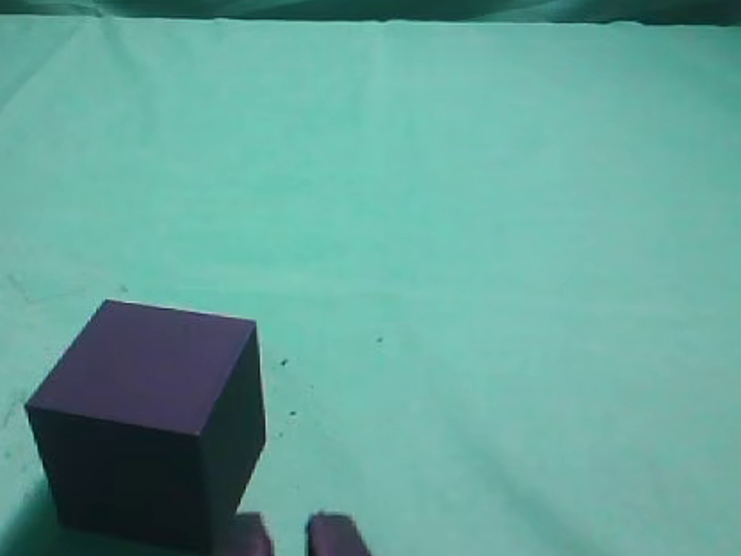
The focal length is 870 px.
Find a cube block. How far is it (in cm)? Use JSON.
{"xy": [152, 428], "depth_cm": 24.0}
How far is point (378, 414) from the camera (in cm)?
31.5
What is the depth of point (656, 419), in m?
0.306
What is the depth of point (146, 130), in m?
0.510
